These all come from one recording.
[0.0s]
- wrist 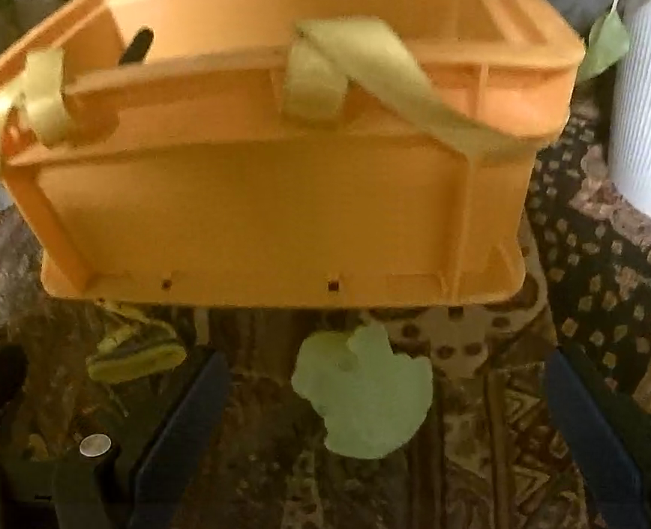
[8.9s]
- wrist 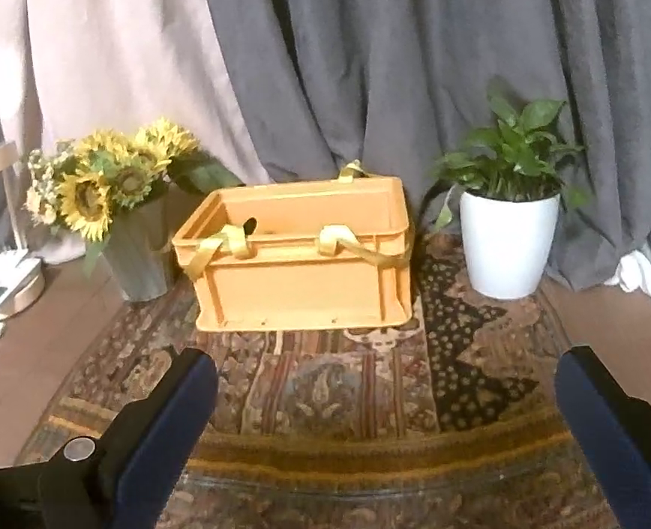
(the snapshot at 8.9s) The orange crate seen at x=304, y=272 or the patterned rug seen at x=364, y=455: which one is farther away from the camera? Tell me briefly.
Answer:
the orange crate
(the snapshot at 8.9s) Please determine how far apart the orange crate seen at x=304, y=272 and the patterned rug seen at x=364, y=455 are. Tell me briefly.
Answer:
Straight line: 239 millimetres.
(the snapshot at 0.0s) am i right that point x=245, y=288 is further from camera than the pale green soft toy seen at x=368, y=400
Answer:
Yep.
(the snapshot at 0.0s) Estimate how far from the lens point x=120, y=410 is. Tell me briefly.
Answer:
Depth: 222 millimetres.
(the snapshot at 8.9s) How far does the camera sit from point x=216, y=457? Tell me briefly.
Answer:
Close to 443 millimetres.
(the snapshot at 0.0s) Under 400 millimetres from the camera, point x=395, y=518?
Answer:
Yep.
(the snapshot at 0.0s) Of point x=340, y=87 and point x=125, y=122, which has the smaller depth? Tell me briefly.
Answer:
It looks like point x=340, y=87 is nearer.
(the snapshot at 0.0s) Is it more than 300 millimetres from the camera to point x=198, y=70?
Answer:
Nope.
